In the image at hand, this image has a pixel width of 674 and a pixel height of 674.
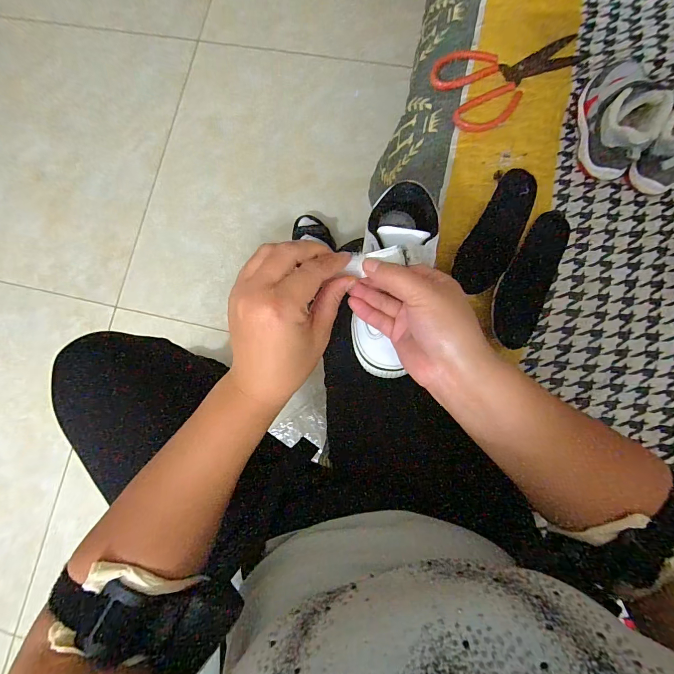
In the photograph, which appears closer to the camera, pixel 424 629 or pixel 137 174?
pixel 424 629

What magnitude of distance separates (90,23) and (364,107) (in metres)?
0.884

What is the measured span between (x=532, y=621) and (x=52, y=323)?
1.117 meters

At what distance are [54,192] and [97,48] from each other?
449mm

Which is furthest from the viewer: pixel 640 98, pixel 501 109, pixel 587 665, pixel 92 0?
pixel 92 0

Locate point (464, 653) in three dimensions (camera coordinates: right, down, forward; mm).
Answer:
(61, 153, 170)

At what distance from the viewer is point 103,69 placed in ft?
3.319

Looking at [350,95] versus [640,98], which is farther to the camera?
[350,95]

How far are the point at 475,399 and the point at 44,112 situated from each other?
4.587ft

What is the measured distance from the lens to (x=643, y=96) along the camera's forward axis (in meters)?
0.410

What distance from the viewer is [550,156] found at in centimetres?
47.1

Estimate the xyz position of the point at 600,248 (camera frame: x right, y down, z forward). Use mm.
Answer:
(336, -113, 449)

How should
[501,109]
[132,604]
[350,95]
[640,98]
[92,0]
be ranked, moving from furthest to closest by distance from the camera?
[92,0] > [350,95] > [501,109] > [640,98] > [132,604]

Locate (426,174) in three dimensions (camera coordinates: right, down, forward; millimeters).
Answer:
(128, -232, 503)

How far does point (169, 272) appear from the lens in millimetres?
944

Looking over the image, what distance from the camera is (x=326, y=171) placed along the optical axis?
0.930m

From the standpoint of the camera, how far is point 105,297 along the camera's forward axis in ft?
3.076

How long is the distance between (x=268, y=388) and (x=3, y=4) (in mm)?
1874

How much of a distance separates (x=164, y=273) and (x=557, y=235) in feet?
2.935

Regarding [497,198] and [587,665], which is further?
[497,198]

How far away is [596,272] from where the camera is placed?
0.440 metres

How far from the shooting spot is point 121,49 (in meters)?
1.011

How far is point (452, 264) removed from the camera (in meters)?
0.447
